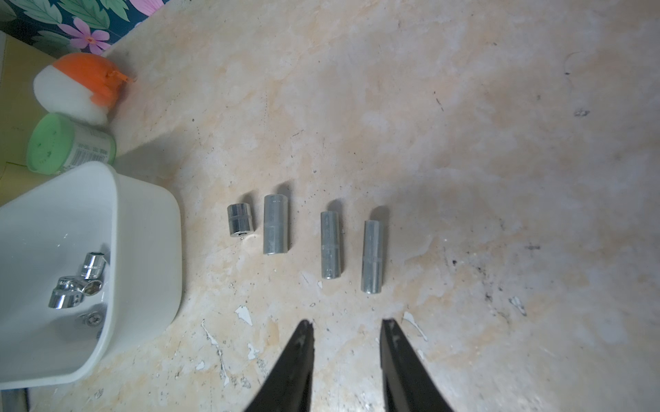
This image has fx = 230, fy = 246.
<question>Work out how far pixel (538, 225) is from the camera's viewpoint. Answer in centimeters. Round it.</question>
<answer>15 cm</answer>
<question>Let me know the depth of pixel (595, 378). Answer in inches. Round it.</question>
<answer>5 in</answer>
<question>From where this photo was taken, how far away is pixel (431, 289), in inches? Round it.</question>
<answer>6 in</answer>
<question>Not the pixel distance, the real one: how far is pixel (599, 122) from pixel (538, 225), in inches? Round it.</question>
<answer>3 in</answer>
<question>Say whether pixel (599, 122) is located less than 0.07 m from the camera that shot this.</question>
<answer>no</answer>
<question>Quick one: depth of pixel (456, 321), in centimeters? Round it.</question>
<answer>15 cm</answer>
